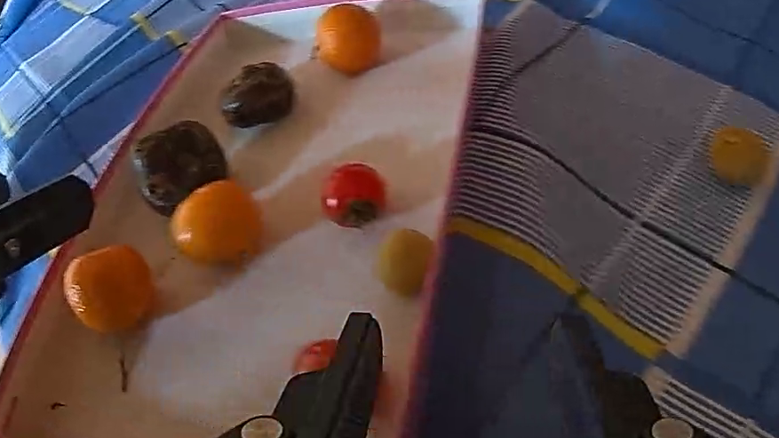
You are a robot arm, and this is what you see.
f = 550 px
| distance from camera to the red tomato at pixel (355, 196) | 21.4 cm. |
| the red tomato at pixel (355, 196) width (real) | 2.6 cm. |
| the large orange at pixel (345, 35) span across | 3.6 cm. |
